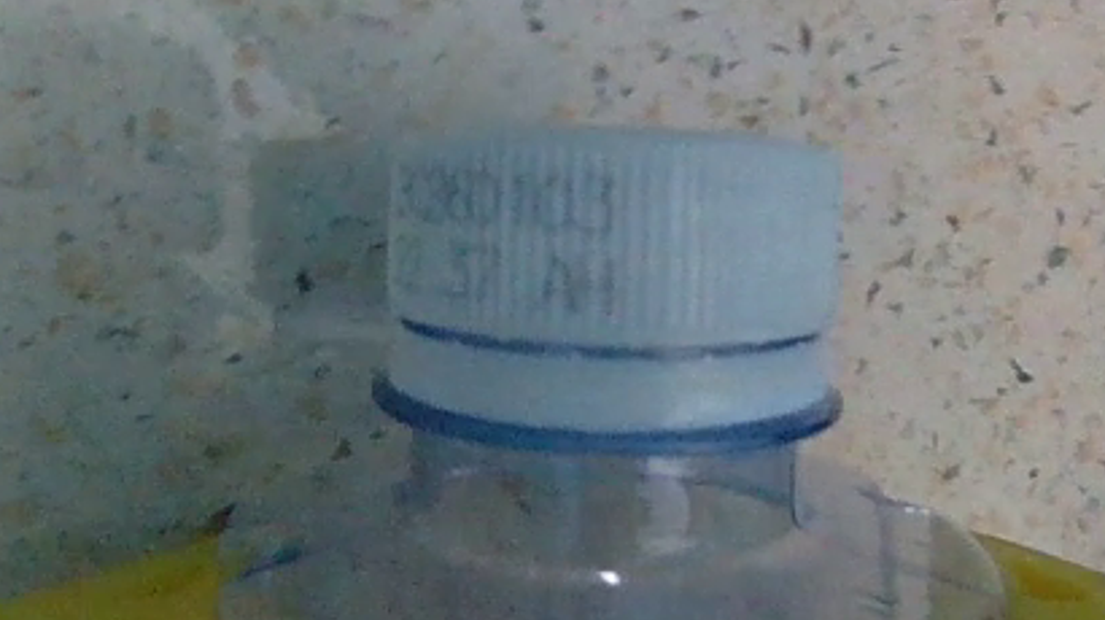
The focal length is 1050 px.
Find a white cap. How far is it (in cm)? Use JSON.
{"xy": [588, 279], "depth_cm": 6.8}
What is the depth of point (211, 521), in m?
0.09
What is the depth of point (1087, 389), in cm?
14.5
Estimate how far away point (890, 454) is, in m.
0.13
